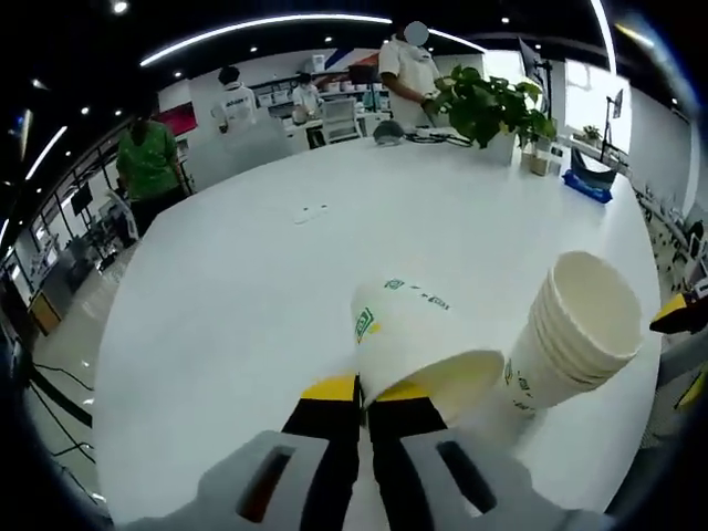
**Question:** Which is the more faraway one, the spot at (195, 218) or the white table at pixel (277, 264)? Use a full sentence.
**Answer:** Comparing how far the spot at (195, 218) and the white table at pixel (277, 264) are from the camera, the farther is the spot at (195, 218).

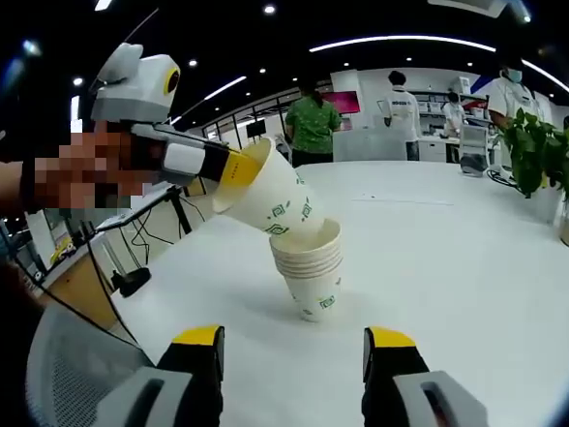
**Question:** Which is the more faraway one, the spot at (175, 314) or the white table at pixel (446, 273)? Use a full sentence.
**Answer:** Comparing how far the spot at (175, 314) and the white table at pixel (446, 273) are from the camera, the farther is the spot at (175, 314).

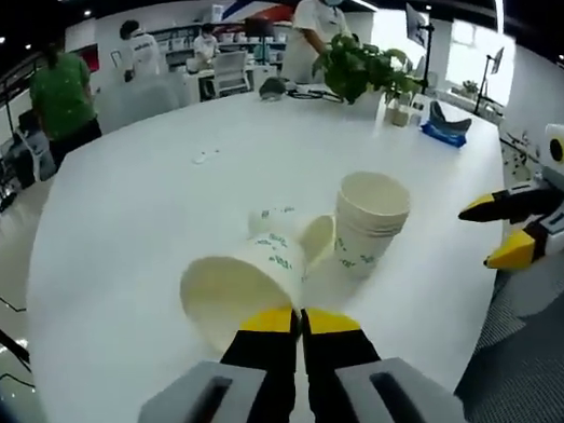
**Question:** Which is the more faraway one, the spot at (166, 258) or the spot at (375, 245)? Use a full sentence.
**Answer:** Comparing how far the spot at (166, 258) and the spot at (375, 245) are from the camera, the farther is the spot at (166, 258).

